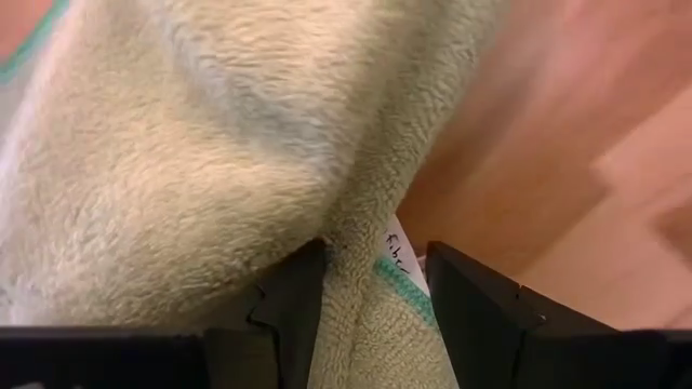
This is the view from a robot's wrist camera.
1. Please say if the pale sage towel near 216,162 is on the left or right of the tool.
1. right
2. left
2
